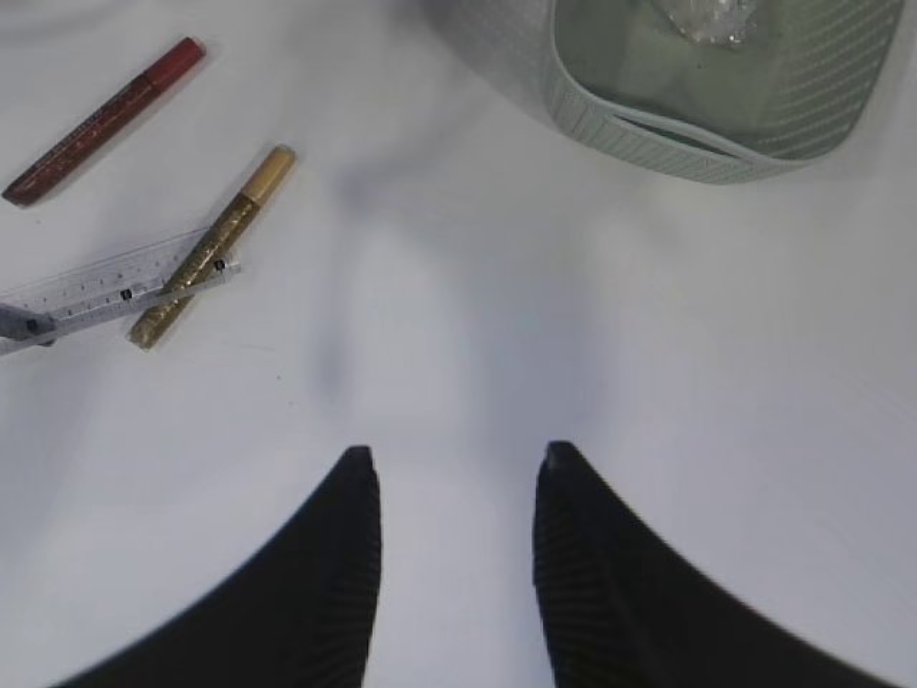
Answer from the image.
Looking at the image, how far left or right of the fingertips is the red pen located at (105, 121)?
A: left 18.3cm B: right 18.3cm
Answer: A: left 18.3cm
What's the image-vertical offset of the red pen located at (105, 121) from the gripper's line in the wrist camera in centimeters?
Answer: Up 1.1cm.
Which direction along each gripper axis, and how far, to get the fingertips on the basket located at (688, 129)?
A: right 10.5cm / down 2.1cm / forward 20.9cm B: right 10.5cm / up 2.1cm / forward 20.9cm C: left 10.5cm / up 2.1cm / forward 20.9cm D: left 10.5cm / down 2.1cm / forward 20.9cm
Answer: B: right 10.5cm / up 2.1cm / forward 20.9cm
Euclidean distance, fingertips → the ruler?
A: 78.4cm B: 32.5cm C: 121.8cm D: 50.4cm
Answer: B: 32.5cm
The gold pen located at (212, 244): how far in front of the fingers, along the direction the hand points?
A: 26.3cm B: 16.4cm C: 10.2cm D: 42.3cm
Answer: A: 26.3cm
side-to-side offset of the gold pen located at (212, 244) from fingertips
A: right 12.4cm B: left 12.4cm
Answer: B: left 12.4cm
